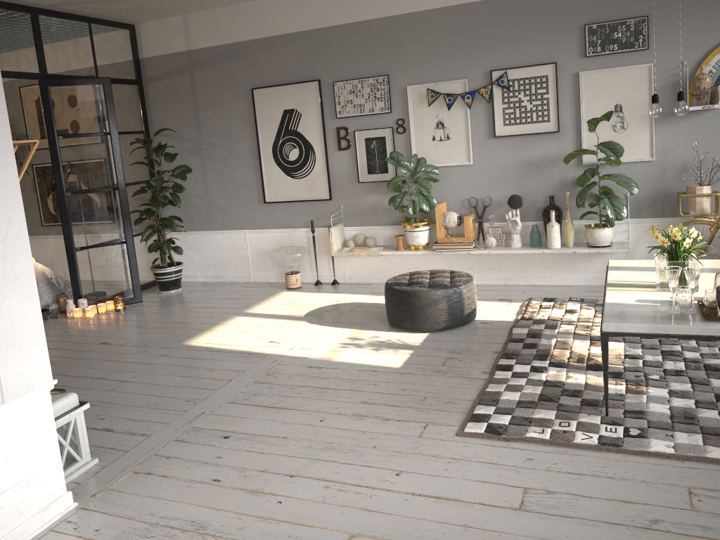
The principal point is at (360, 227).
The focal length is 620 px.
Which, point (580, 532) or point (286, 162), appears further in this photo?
point (286, 162)

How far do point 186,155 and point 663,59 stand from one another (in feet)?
16.2

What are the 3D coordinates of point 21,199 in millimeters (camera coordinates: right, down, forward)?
(-1397, -116, 2566)

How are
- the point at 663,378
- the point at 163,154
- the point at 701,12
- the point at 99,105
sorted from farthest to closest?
the point at 163,154 → the point at 99,105 → the point at 701,12 → the point at 663,378

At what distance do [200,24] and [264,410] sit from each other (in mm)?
4706

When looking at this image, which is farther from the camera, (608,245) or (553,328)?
(608,245)

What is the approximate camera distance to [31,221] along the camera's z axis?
27.1ft

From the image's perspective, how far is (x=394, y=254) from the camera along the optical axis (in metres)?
6.02

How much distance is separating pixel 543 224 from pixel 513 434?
9.96 ft

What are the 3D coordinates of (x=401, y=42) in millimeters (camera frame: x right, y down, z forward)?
(393, -1769, 5949)

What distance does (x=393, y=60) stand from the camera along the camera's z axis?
6.01m

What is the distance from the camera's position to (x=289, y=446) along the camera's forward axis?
3.16 meters

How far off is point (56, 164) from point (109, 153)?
49cm

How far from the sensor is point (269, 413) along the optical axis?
11.7 feet

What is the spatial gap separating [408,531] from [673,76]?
14.3ft

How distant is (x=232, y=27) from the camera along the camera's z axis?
6620 mm

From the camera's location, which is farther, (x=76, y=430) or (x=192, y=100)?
(x=192, y=100)

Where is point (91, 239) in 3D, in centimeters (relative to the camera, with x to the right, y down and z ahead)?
(-270, 12, 626)

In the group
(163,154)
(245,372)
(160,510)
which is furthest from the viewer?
(163,154)

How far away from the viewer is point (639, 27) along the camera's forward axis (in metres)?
5.14

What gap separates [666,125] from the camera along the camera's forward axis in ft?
17.1

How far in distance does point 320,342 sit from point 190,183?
326 centimetres

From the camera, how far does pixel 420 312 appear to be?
15.3 feet
